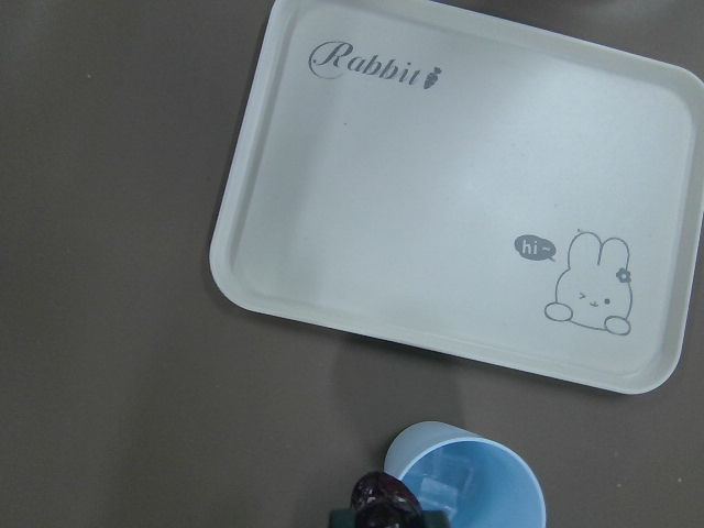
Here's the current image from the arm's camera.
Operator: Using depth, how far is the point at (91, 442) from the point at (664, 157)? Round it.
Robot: Roughly 42 centimetres.
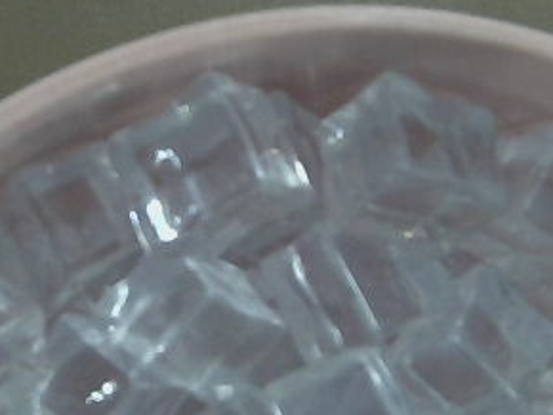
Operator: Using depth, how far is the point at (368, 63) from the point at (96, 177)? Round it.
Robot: Roughly 6 centimetres.
